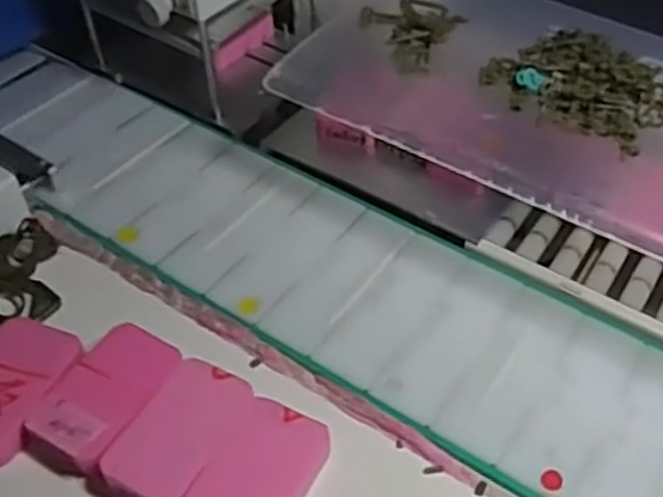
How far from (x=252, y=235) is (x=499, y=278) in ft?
0.50

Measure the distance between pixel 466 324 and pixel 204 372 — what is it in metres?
0.14

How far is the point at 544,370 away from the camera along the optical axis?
0.42 meters

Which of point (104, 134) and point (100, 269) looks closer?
point (100, 269)

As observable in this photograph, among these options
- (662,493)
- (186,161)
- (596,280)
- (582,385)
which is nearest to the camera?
(662,493)

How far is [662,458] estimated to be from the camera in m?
0.39

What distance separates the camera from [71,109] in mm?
583

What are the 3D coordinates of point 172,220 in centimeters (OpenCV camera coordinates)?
(-9.8, -1.8, 50.3)

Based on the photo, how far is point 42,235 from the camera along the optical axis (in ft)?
1.62

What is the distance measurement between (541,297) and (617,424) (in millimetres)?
87

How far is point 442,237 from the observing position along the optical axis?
1.630 ft

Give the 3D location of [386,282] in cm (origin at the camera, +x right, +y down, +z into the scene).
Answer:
(3.3, 2.0, 46.6)

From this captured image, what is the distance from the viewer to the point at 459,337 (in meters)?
0.44

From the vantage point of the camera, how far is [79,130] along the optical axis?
1.850 ft

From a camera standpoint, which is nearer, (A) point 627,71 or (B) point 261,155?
(A) point 627,71

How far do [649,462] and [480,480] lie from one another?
0.279ft

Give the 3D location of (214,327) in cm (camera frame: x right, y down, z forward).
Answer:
(-6.5, 4.4, 45.9)

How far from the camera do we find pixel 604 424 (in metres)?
0.40

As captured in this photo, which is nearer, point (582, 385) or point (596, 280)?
point (582, 385)

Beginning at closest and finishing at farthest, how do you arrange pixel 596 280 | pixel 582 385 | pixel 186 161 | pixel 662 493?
pixel 662 493 → pixel 582 385 → pixel 596 280 → pixel 186 161

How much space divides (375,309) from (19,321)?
192 mm

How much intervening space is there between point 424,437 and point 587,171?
223mm

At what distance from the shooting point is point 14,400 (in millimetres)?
414
